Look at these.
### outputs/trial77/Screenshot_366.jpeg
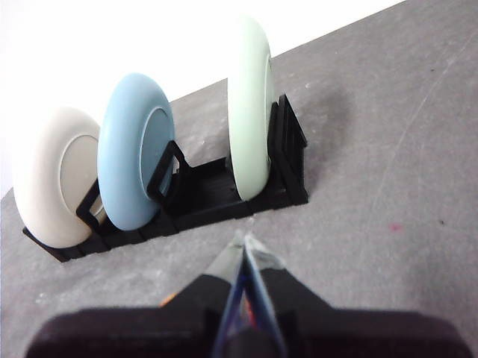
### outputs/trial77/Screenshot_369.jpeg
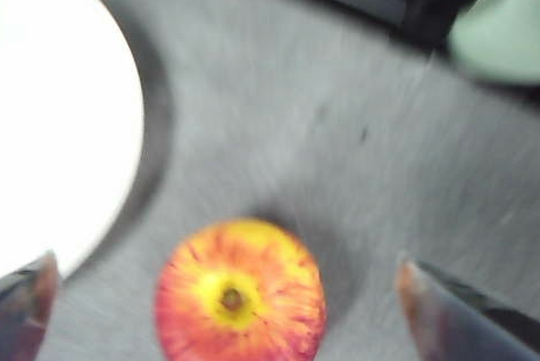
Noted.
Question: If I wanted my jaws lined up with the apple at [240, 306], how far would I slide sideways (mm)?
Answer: right 4

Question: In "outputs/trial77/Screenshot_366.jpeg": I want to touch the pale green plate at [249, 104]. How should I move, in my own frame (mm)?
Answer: right 5, up 28, forward 176

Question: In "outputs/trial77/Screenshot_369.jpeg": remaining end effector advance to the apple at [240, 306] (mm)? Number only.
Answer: 44

